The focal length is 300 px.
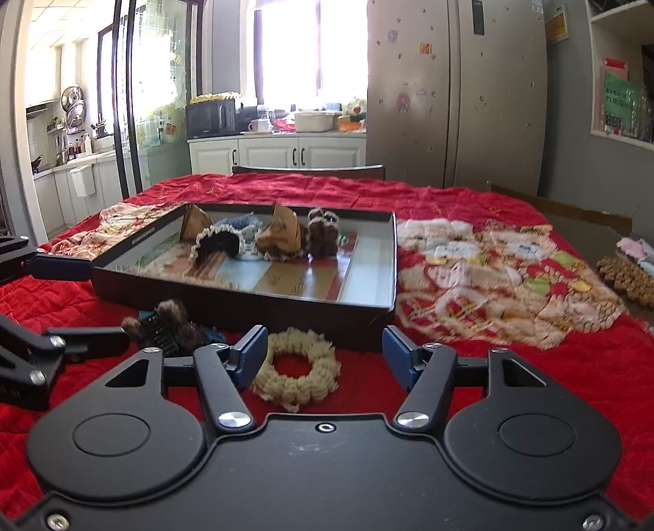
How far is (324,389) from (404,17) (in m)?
1.546

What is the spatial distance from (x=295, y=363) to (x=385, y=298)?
4.27 inches

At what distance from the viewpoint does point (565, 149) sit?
3.339 feet

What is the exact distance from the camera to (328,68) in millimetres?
2019

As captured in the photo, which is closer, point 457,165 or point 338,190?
point 338,190

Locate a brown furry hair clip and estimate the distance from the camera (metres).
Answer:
[168, 323], 0.200 metres

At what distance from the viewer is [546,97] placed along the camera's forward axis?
1038 mm

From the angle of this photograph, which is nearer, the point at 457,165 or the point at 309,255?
the point at 309,255

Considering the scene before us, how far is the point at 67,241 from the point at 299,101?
6.963 ft

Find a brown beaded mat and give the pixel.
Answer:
(626, 282)

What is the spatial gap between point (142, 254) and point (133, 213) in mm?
263

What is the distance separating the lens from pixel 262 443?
49 mm

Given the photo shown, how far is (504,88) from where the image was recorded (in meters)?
1.092

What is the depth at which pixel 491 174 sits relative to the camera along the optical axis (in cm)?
129.0

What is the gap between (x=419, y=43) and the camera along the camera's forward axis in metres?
1.115

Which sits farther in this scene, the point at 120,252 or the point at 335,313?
the point at 120,252

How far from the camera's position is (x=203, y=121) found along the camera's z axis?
1.978 metres

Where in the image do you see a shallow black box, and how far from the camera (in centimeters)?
(245, 304), 22.5 centimeters

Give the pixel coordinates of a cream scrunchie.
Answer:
(296, 374)

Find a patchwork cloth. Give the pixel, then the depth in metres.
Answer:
[491, 278], 0.308 metres

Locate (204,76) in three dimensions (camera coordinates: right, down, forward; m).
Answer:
(-1.014, -1.524, 2.093)

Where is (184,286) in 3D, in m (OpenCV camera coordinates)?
(-0.115, 0.025, 0.232)

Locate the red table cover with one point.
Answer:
(582, 372)
